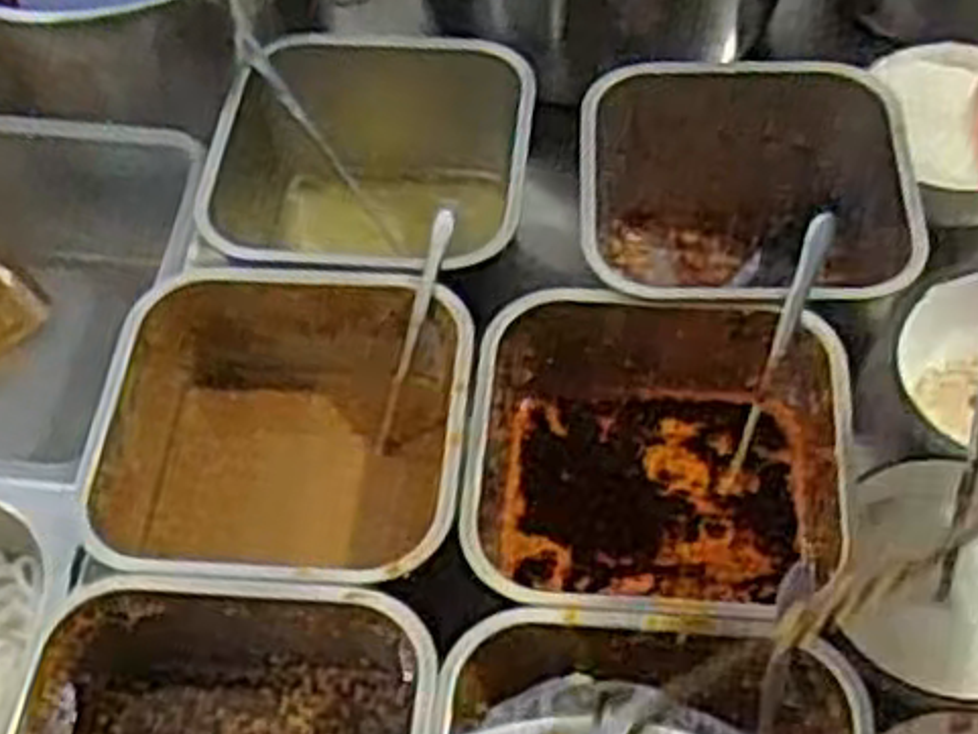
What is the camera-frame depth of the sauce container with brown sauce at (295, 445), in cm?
62.2
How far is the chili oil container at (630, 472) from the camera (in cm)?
60.3
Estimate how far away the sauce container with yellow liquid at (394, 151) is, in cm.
73.5
